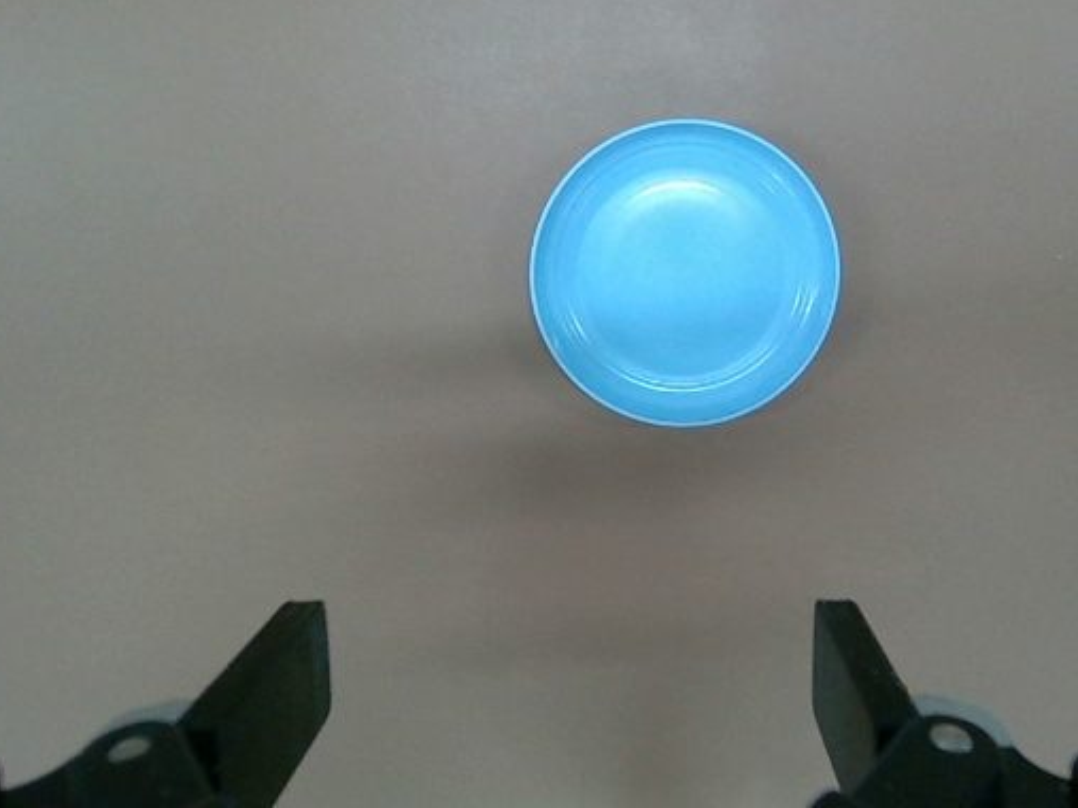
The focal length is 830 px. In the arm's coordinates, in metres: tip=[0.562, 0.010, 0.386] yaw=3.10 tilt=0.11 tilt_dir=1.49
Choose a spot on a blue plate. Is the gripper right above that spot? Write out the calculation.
Blue plate: pixel (683, 273)
Going straight down, the gripper lands at: (612, 284)
Offset right in the picture ≈ 0.048 m
Offset up in the picture ≈ 0.006 m
Picture right, in the arm's axes = (cos(yaw), sin(yaw)) = (cos(3.10), sin(3.10)) = (-0.999, 0.042)
Picture up, in the arm's axes = (-sin(yaw), cos(yaw)) = (-0.042, -0.999)
Move = offset right × picture right + offset up × picture up = 0.048 × (-0.999, 0.042) + 0.006 × (-0.042, -0.999) = (-0.048, -0.004) m
Target = tip + move = (0.562, 0.010) + (-0.048, -0.004) = (0.514, 0.006) m
Length of the move = √((-0.048)² + (-0.004)²) = 0.048 m
Lined up (within 0.02 m)? 0.048 ≥ 0.02, so no
